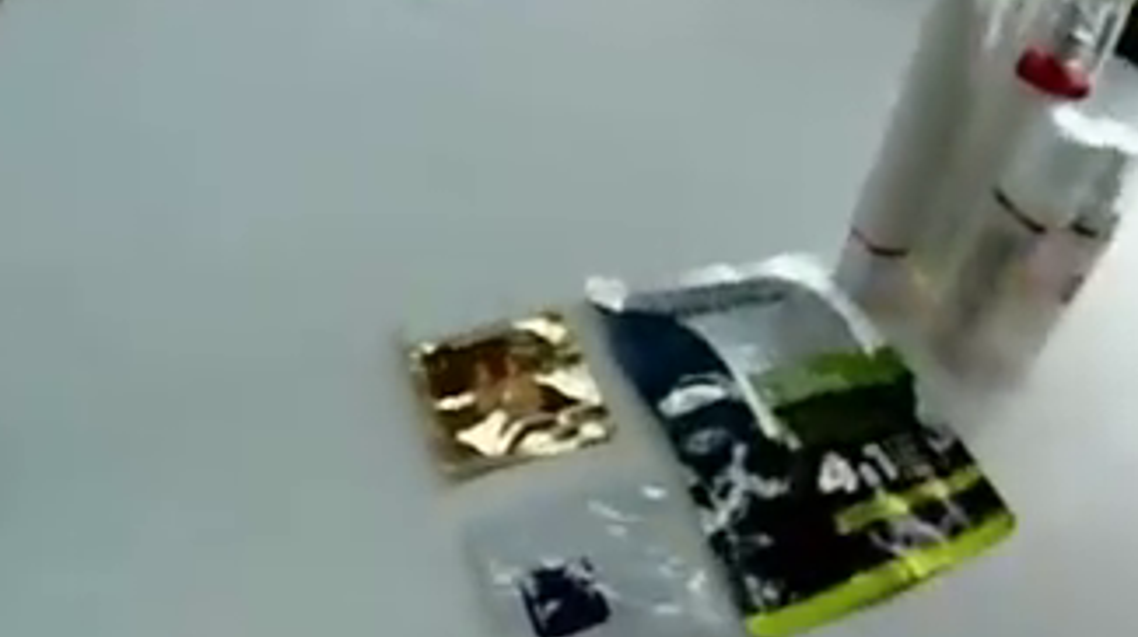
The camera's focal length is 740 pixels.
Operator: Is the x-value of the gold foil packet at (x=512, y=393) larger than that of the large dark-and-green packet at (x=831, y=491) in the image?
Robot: No.
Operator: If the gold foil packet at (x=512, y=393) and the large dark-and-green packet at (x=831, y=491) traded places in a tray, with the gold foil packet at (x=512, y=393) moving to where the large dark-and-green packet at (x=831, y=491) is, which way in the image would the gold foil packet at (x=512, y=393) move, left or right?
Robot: Right.
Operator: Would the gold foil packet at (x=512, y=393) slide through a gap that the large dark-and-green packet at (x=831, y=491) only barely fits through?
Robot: Yes.
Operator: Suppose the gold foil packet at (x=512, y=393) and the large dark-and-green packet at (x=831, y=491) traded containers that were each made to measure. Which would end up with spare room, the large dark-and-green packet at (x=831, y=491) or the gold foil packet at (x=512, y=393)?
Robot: The gold foil packet.
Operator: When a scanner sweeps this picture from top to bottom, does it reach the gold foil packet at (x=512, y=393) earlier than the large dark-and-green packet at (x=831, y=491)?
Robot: Yes.
